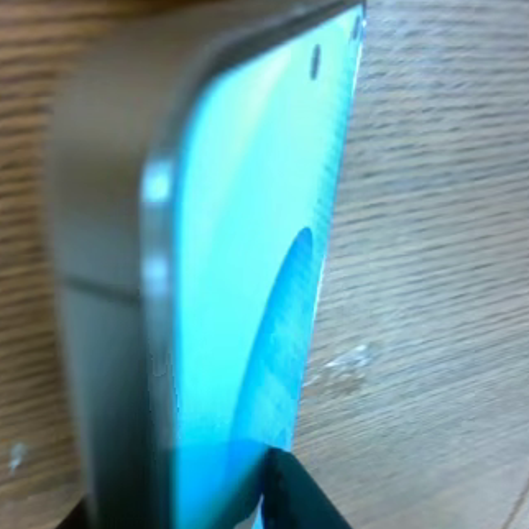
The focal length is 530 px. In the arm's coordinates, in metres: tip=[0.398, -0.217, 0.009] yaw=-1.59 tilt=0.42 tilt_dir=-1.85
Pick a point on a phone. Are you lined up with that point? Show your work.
Phone: at (202, 105)
Where the gripper would land: (164, 391)
Gap right in the picture: about -0.001 m
Gap up in the picture: about 0.065 m
Picture right, in the arm's axes = (cos(yaw), sin(yaw)) = (cos(-1.59), sin(-1.59)) = (-0.019, -1.000)
Picture up, in the arm's axes = (-sin(yaw), cos(yaw)) = (1.000, -0.019)
Move = gap right * picture right + gap up * picture up = -0.001 * (-0.019, -1.000) + 0.065 * (1.000, -0.019) = (0.065, 0.000) m
New position = tip + move = (0.398, -0.217) + (0.065, 0.000) = (0.463, -0.217) m
Distance to move = sqrt(0.065^2 + 0.000^2) = 0.065 m
Lined up (within 0.02 m)? 0.065 >= 0.02, so no
